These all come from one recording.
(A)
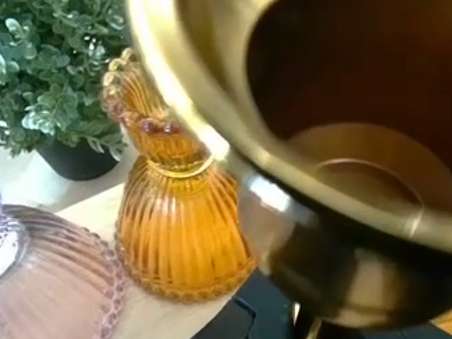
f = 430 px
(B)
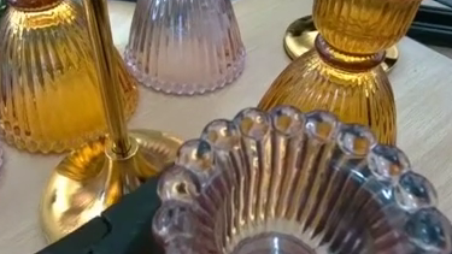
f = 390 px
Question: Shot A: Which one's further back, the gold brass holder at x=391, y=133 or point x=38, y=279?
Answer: point x=38, y=279

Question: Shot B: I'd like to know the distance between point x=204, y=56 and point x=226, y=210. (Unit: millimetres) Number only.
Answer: 133

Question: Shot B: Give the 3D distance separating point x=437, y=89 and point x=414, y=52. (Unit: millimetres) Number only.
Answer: 35

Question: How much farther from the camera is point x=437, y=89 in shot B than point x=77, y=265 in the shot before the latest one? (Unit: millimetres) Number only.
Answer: 59

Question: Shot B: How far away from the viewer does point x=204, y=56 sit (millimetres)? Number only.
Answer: 197

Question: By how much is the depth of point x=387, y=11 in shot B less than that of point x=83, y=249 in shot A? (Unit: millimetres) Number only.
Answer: 49

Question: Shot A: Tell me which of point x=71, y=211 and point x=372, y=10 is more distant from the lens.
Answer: point x=71, y=211

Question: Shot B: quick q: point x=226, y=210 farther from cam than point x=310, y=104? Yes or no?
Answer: No.

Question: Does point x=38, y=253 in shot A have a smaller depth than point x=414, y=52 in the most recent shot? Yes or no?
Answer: Yes.

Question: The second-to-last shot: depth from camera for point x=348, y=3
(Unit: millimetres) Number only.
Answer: 74

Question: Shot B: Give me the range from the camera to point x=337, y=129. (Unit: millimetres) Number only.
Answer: 73

